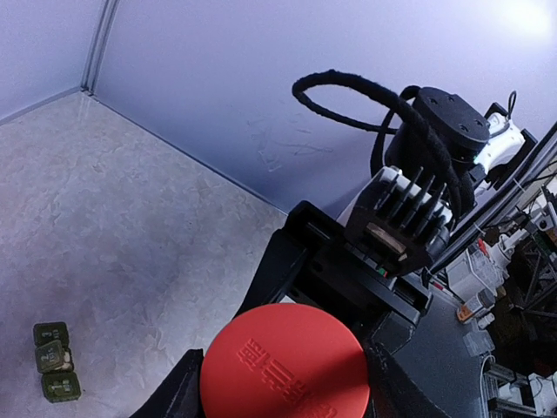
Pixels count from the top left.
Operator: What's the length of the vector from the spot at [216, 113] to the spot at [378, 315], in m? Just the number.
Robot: 0.605
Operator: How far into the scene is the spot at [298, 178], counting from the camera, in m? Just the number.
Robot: 0.703
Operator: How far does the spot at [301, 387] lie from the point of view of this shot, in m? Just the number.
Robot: 0.078
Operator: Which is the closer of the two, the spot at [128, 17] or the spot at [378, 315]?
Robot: spot at [378, 315]
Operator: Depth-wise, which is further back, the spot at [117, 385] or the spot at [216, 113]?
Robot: spot at [216, 113]
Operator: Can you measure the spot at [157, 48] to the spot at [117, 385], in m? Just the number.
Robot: 0.655
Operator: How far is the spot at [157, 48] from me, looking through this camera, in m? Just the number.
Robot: 0.595
